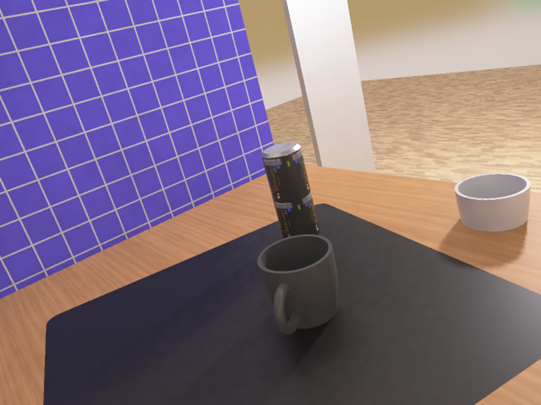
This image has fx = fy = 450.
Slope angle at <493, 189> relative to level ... 85 deg
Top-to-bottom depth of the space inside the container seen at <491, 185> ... 37 mm
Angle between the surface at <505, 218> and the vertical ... 6 deg
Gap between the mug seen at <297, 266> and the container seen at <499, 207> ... 189 mm
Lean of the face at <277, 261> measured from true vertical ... 2 deg
